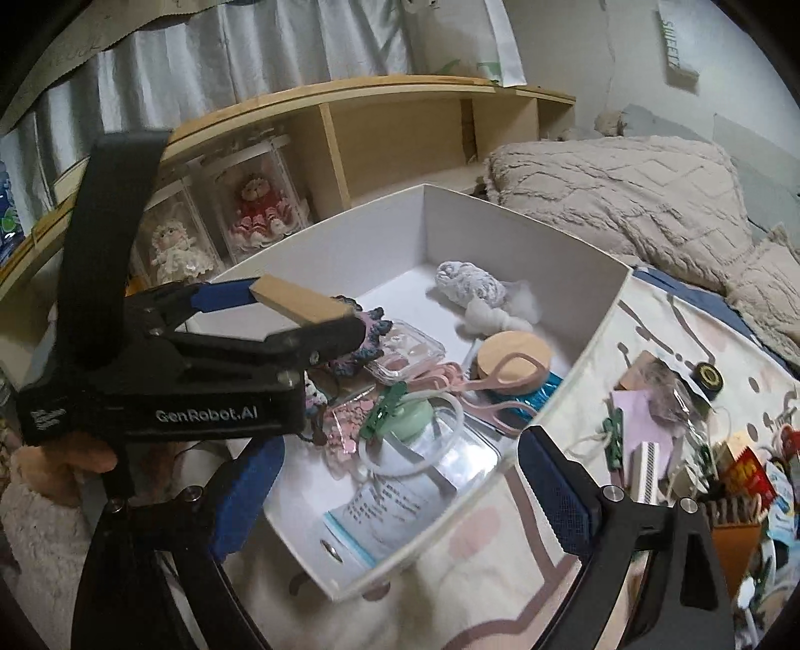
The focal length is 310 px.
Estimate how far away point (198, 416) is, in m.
0.079
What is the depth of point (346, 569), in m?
0.177
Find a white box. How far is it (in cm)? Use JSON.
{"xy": [379, 253], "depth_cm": 36.3}
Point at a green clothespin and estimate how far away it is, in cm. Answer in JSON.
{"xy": [387, 405], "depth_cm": 23.6}
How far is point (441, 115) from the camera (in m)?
0.774
